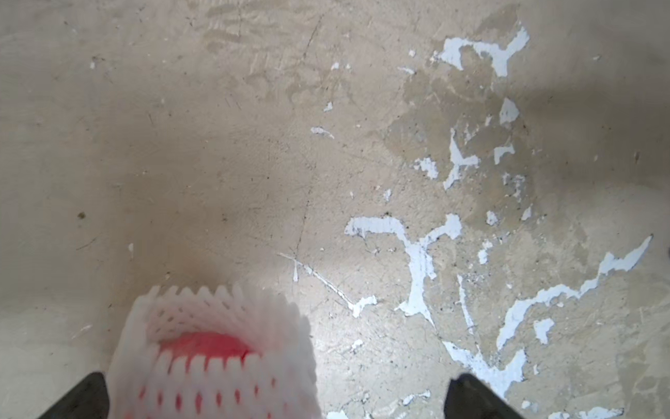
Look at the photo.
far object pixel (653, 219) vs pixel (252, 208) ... pixel (653, 219)
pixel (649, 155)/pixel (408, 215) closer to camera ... pixel (408, 215)
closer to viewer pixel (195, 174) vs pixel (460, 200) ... pixel (195, 174)
